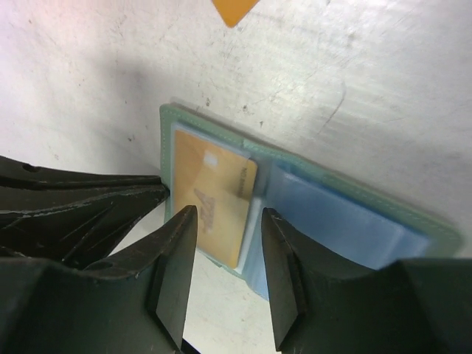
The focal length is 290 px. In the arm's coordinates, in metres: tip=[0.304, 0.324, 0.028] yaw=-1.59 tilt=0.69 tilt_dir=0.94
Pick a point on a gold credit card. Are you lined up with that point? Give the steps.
Gold credit card: at (214, 177)
Going straight down, the gripper lands at: (247, 196)
Gap right in the image ≈ -0.023 m
Gap up in the image ≈ 0.006 m
Image right, in the arm's axes = (cos(yaw), sin(yaw)) = (cos(-1.59), sin(-1.59)) = (-0.019, -1.000)
Image up, in the arm's axes = (-sin(yaw), cos(yaw)) = (1.000, -0.019)
Move = gap right × image right + gap up × image up = -0.023 × (-0.019, -1.000) + 0.006 × (1.000, -0.019) = (0.006, 0.023) m
Target = tip + move = (0.304, 0.324) + (0.006, 0.023) = (0.310, 0.347) m
Distance to move = √(0.006² + 0.023²) = 0.024 m
Lined up (within 0.02 m)? 0.024 ≥ 0.02, so no
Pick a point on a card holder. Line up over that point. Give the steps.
Card holder: at (363, 224)
Going straight down, the gripper lands at: (247, 196)
Gap right in the image ≈ 0.060 m
Gap up in the image ≈ 0.006 m (as if seen from straight overhead; perspective puts the point's pixel below the landing spot)
Image right, in the arm's axes = (cos(yaw), sin(yaw)) = (cos(-1.59), sin(-1.59)) = (-0.019, -1.000)
Image up, in the arm's axes = (-sin(yaw), cos(yaw)) = (1.000, -0.019)
Move = gap right × image right + gap up × image up = 0.060 × (-0.019, -1.000) + 0.006 × (1.000, -0.019) = (0.005, -0.060) m
Target = tip + move = (0.304, 0.324) + (0.005, -0.060) = (0.309, 0.264) m
Distance to move = √(0.005² + (-0.060)²) = 0.060 m
Lined up before the move (within 0.02 m)? 0.060 ≥ 0.02, so no
